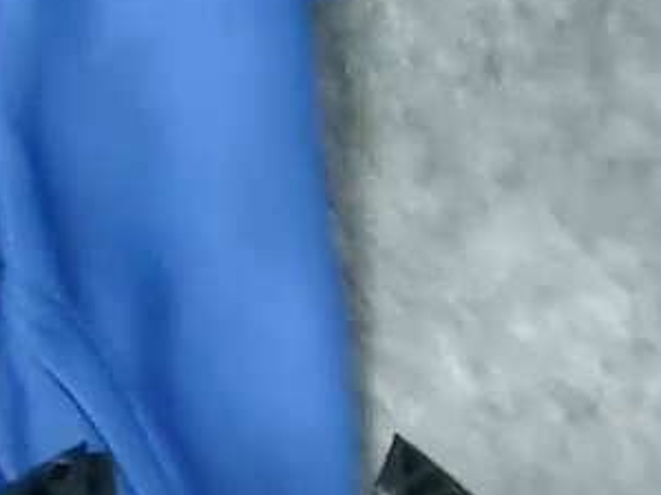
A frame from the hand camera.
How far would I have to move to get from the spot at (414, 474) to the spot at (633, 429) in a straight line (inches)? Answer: 3.1 in
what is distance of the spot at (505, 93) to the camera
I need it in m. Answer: 0.171 m
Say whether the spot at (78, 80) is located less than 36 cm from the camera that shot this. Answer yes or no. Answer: Yes
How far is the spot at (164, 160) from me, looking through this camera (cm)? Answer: 15.5 cm
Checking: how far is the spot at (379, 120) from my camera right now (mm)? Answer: 170 mm
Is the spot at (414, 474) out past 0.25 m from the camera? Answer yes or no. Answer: No
